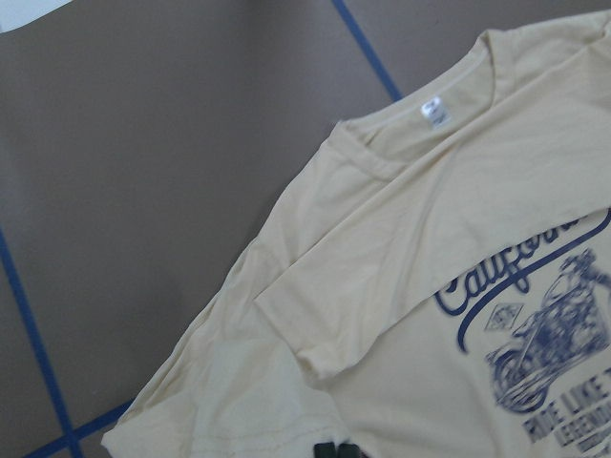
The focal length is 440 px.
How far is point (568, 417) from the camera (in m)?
0.363
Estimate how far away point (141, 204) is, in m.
0.425
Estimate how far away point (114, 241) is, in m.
0.420
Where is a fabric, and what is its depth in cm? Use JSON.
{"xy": [433, 323], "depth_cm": 38.5}
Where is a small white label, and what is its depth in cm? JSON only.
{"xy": [433, 110], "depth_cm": 42.5}
